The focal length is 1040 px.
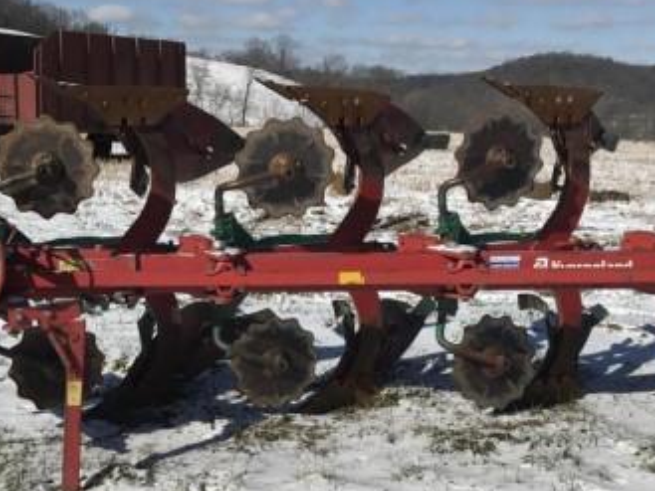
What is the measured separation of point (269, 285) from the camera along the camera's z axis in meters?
4.99

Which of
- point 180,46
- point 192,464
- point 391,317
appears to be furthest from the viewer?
point 180,46

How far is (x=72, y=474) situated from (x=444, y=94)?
16.7m

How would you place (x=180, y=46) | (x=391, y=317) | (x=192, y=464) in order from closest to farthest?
(x=192, y=464)
(x=391, y=317)
(x=180, y=46)

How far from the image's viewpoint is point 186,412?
224 inches

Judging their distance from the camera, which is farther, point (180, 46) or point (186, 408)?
point (180, 46)

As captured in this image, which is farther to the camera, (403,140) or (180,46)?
(180,46)

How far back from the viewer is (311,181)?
5049mm

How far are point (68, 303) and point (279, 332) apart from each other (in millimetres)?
1123

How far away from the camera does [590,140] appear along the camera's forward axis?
564 cm

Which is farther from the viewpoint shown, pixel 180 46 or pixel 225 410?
pixel 180 46

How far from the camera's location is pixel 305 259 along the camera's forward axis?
16.5 ft

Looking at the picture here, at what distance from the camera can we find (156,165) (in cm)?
528

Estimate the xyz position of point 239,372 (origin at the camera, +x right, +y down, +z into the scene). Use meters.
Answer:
(-0.45, 0.65, 5.28)

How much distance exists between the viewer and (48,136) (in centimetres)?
476

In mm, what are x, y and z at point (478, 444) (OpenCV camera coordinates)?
(760, 1001, 5192)

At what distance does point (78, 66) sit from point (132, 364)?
41.1 feet

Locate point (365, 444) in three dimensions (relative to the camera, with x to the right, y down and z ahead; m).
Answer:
(0.19, 1.01, 5.20)

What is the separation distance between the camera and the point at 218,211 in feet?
16.2

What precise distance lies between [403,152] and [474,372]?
1.25m

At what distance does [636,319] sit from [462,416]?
280cm

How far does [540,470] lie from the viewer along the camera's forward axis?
484cm

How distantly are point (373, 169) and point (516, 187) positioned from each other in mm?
749
